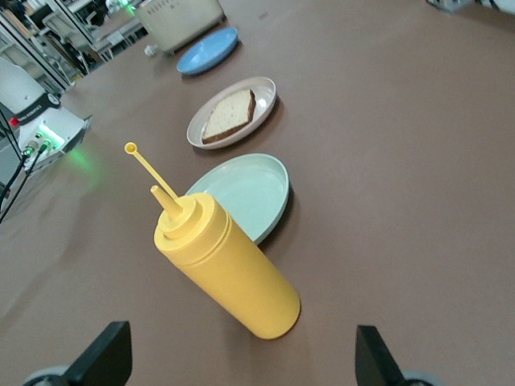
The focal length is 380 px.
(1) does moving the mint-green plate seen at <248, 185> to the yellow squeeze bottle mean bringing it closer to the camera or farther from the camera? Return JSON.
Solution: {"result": "closer"}
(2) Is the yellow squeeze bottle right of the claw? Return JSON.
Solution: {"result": false}
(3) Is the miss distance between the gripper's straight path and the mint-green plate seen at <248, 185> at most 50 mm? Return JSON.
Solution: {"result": true}
